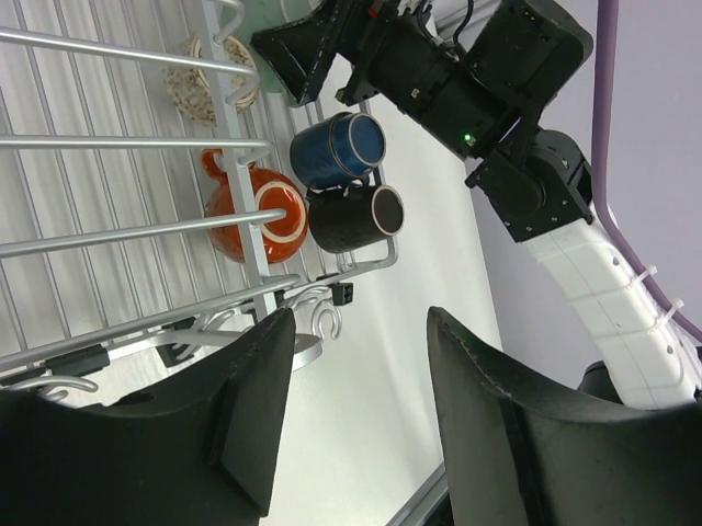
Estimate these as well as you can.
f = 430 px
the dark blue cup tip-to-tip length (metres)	0.095
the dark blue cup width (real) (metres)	0.062
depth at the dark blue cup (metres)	0.390
